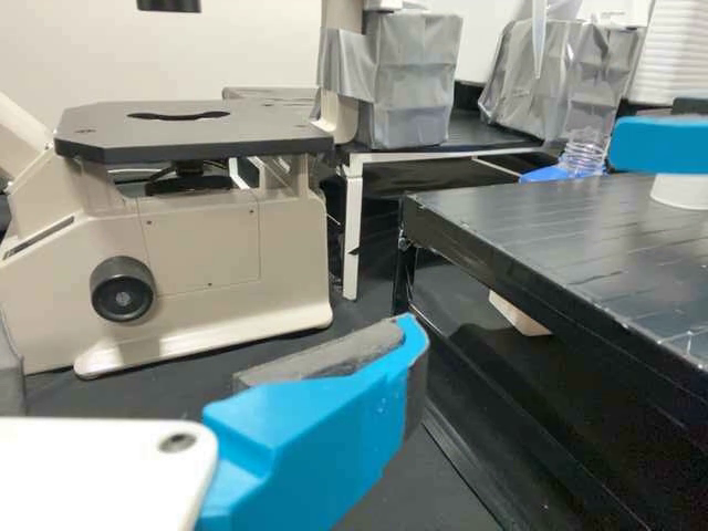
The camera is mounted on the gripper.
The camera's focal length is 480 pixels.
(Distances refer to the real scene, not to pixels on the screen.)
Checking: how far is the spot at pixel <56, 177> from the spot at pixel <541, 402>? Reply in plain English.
~0.396 m
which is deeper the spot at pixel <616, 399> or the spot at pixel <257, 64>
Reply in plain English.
The spot at pixel <257, 64>, it's more distant.
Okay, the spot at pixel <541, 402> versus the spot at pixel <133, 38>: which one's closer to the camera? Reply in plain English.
The spot at pixel <541, 402>, I think.
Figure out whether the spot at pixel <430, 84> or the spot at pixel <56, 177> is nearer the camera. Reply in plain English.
It's the spot at pixel <56, 177>.
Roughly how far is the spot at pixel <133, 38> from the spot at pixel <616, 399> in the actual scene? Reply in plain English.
It's about 1.007 m.
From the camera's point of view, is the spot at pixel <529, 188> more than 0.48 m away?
no
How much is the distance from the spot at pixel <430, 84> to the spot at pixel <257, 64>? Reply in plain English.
Estimated: 0.715 m.
